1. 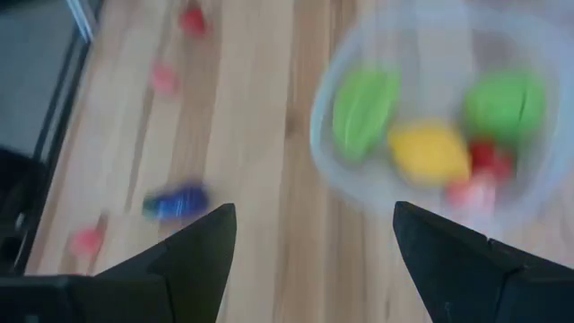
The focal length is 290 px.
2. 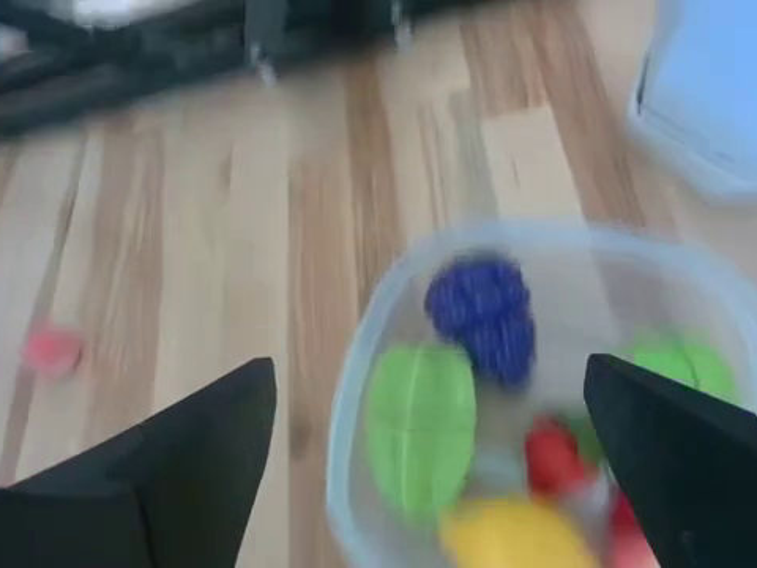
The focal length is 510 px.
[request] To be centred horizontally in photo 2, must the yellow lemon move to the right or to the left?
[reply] left
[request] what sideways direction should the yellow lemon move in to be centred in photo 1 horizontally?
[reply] left
